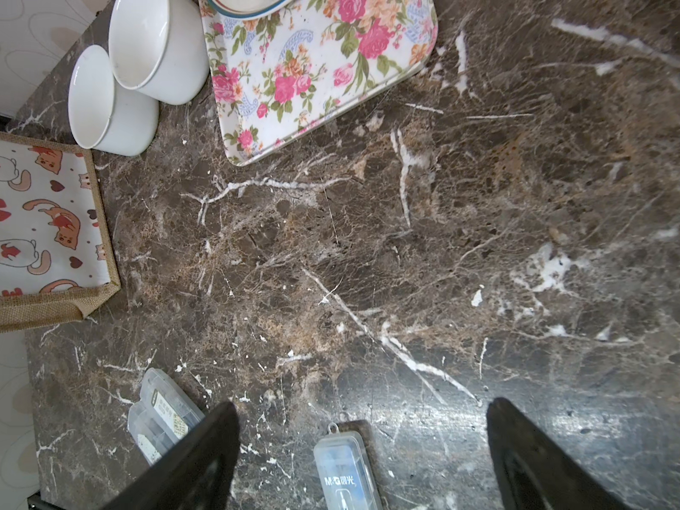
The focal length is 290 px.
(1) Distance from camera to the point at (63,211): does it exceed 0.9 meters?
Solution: No
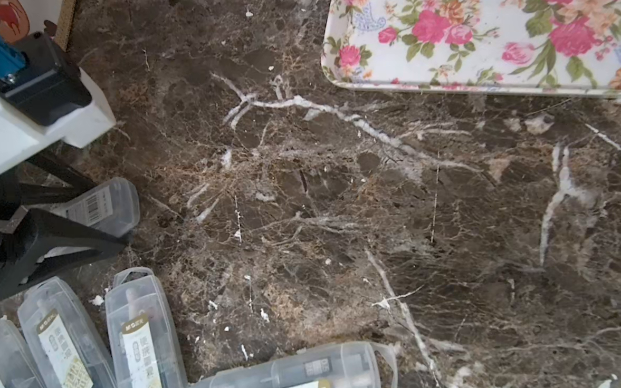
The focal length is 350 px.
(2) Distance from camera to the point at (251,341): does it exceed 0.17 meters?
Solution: Yes
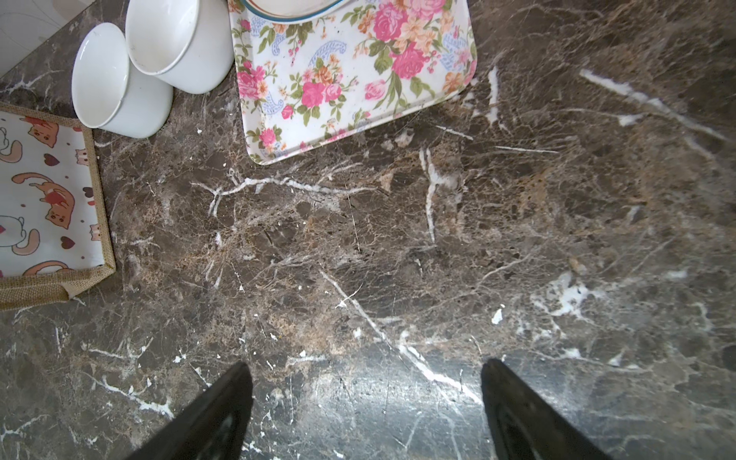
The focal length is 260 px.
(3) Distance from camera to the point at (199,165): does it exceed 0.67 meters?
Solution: No
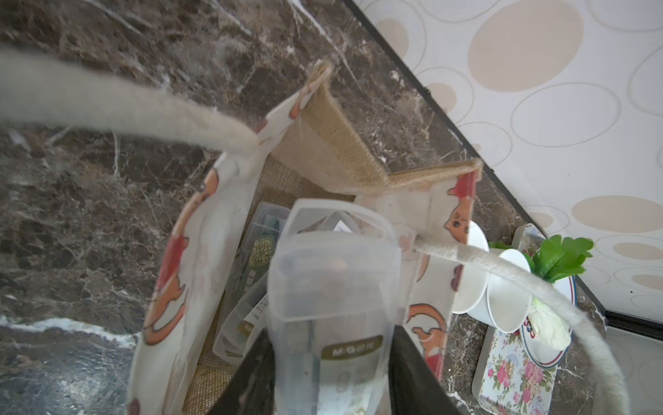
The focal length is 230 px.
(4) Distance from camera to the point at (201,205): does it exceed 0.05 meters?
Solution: Yes
